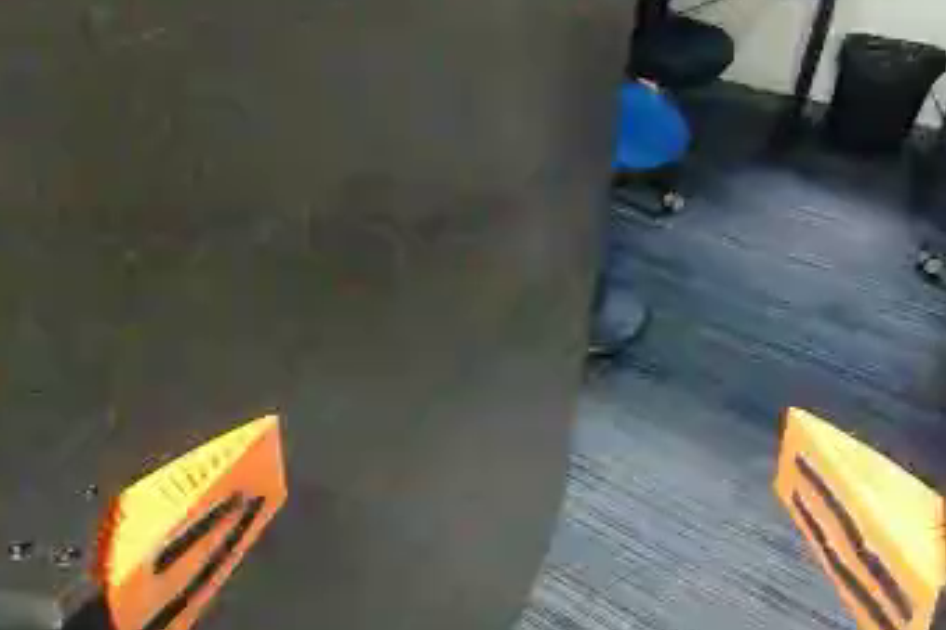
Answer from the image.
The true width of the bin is 1ft.
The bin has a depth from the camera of 8ft.
